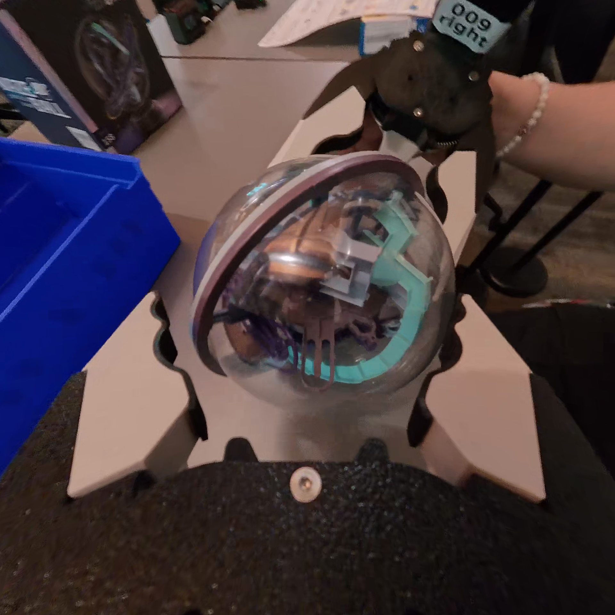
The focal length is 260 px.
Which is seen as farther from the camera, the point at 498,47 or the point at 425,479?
the point at 498,47

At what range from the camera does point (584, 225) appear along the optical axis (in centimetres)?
114.9

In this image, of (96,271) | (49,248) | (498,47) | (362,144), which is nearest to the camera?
(362,144)

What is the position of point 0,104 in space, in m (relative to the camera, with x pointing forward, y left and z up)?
(1.876, 2.235, 1.473)

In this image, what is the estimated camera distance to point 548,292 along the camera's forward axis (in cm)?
102.6

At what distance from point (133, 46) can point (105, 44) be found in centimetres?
4.1

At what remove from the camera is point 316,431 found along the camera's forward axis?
8.48 inches

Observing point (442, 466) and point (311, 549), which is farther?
point (442, 466)

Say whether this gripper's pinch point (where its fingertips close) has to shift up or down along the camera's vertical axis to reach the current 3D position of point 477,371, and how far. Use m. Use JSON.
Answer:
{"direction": "down", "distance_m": 0.034}

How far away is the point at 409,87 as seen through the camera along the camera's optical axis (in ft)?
0.552

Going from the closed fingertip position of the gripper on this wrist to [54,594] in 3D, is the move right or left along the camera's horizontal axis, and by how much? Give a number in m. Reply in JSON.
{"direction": "left", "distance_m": 0.039}

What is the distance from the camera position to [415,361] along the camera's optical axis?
0.405ft

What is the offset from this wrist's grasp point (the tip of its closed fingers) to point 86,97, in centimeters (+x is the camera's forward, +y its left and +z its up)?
(18.7, 29.0, 26.2)

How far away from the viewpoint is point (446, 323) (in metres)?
0.125

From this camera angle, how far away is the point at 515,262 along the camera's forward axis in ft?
3.392

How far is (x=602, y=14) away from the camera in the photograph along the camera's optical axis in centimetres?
60.2

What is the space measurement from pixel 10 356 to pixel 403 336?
10.18 inches

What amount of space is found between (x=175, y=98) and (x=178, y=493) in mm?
593

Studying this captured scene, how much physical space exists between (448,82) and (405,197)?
0.395ft

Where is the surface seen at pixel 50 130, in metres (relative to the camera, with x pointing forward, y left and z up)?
(0.408, 0.407, 0.279)

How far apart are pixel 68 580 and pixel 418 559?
0.183 feet

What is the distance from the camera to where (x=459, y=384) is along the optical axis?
7.5cm

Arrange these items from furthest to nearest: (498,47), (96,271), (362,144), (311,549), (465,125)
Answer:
(498,47) > (96,271) > (362,144) > (465,125) > (311,549)

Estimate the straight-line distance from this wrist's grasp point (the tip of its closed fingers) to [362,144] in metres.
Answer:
0.131

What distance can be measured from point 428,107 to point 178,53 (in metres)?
0.685

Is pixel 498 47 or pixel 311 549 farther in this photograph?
pixel 498 47

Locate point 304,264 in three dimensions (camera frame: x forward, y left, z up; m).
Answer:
(0.101, 0.001, 0.017)
